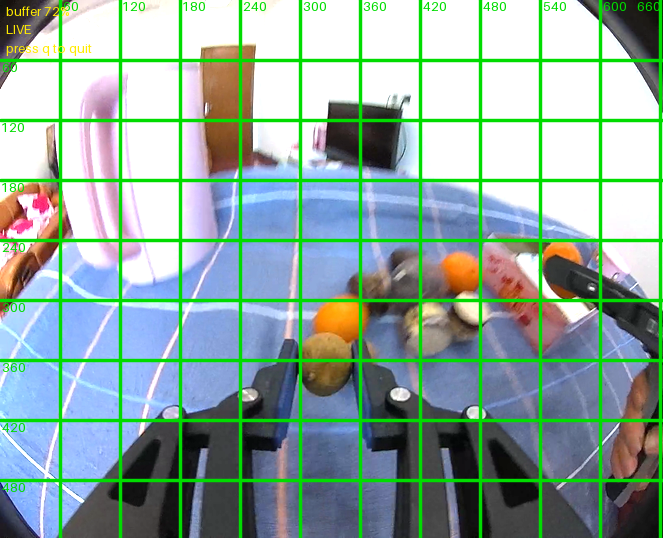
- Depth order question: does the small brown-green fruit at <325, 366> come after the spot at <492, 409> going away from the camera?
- No.
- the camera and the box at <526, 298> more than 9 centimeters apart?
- Yes.
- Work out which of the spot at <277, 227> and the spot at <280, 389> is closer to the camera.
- The spot at <280, 389>.
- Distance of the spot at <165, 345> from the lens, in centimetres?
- 16.0 centimeters.
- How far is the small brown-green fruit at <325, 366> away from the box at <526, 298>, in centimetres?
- 22.4 centimeters.
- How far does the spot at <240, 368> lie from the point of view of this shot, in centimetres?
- 15.6 centimeters.
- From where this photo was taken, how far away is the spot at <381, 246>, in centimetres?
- 29.1 centimeters.
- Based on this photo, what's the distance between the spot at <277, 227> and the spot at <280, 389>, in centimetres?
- 24.3 centimeters.
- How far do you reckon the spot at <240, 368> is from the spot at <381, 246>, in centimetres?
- 20.8 centimeters.
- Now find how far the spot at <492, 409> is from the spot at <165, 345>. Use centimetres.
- 24.6 centimeters.
